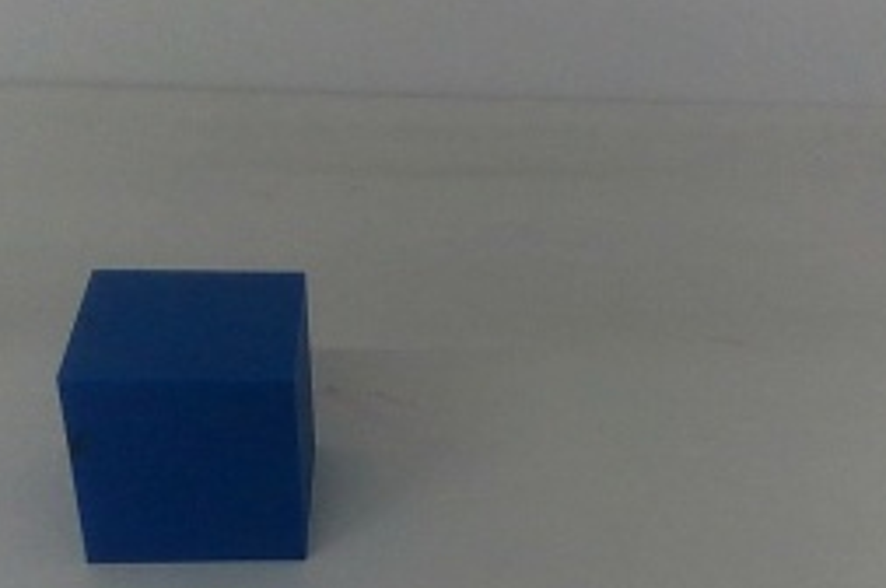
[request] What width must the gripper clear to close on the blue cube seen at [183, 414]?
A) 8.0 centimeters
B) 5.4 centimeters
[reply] B
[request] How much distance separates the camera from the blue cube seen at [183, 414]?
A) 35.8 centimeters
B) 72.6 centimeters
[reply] A
